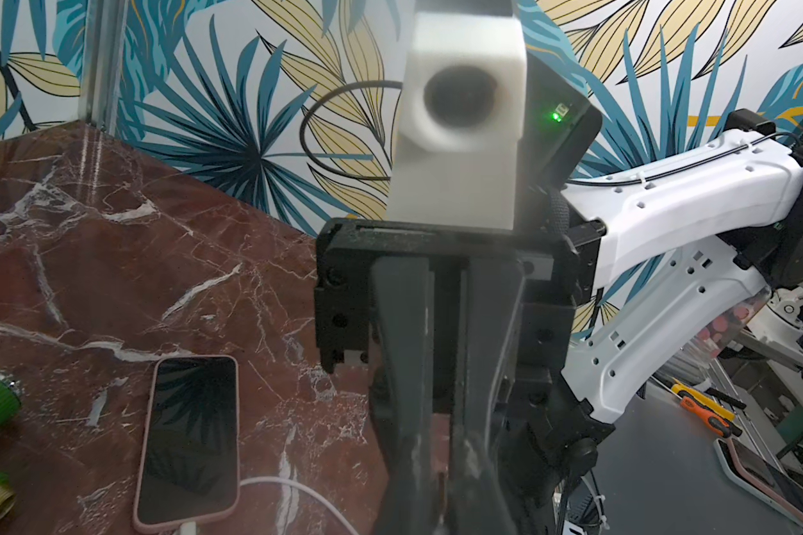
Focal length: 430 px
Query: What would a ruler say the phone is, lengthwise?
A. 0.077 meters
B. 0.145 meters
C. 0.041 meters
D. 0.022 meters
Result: B
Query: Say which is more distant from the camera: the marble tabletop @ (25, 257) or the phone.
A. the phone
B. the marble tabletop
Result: B
